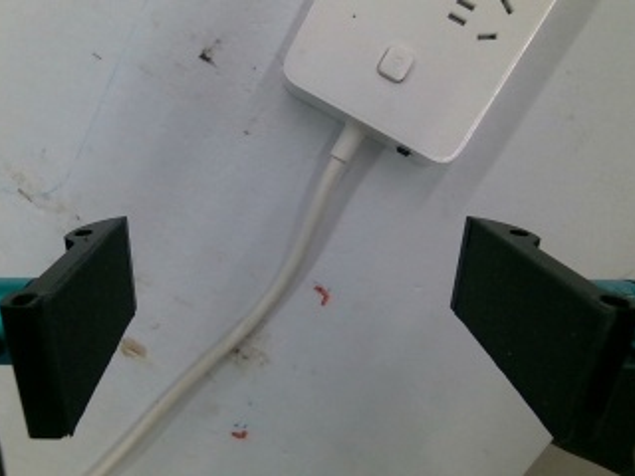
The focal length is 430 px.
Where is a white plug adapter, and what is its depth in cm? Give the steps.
Position in the image: (403, 64)
Opposite edges: (288, 81), (505, 81)
Apparent size = 505 - 288 = 217 px
True size ~ 8.9 cm
Distance from the camera = focal length * true size / apparent size = 430 * 8.9 / 217 = 17.6 cm
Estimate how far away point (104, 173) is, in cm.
23.2
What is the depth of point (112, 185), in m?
0.232
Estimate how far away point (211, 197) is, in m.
0.227
